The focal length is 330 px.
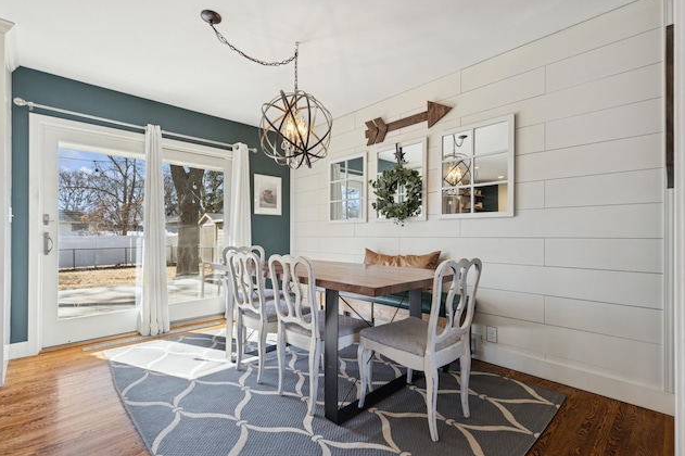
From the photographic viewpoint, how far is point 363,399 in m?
1.95

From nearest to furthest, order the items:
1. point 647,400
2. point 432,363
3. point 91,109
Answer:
point 432,363 < point 647,400 < point 91,109

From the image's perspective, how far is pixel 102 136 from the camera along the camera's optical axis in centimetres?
330

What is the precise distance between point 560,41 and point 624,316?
196 centimetres

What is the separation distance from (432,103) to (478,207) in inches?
43.4

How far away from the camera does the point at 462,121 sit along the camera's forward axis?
2.96 m

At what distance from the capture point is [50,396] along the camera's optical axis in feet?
7.05

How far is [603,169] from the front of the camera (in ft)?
7.25

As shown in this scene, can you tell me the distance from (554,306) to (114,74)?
421 centimetres

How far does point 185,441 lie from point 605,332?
263cm

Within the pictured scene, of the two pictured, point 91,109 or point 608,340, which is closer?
point 608,340

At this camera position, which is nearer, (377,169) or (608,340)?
(608,340)

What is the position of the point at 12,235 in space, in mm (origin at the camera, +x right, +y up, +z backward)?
(-2826, -59, -2810)

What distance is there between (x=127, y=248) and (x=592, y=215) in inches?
165

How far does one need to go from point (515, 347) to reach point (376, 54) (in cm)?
264

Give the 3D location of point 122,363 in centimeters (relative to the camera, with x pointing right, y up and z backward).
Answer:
(-180, -110, -269)

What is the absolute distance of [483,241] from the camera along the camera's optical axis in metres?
2.80

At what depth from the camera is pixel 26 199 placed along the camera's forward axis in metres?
2.88

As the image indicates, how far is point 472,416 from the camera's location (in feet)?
6.29

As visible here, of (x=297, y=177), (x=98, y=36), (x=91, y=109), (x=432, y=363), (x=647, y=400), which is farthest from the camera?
(x=297, y=177)

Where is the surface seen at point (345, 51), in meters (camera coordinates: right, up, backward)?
(0.03, 1.45, -2.70)

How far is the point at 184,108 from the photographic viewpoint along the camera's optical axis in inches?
152

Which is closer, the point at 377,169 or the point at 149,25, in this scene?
the point at 149,25
